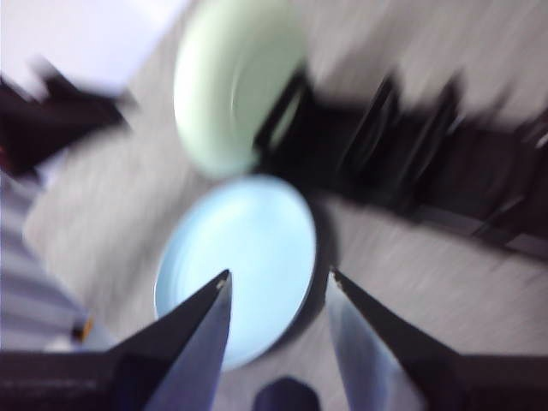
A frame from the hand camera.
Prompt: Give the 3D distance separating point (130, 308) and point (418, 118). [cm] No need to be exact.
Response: The distance is about 40 cm.

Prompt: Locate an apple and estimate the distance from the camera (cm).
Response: There isn't an apple in this view.

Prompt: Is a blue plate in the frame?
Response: yep

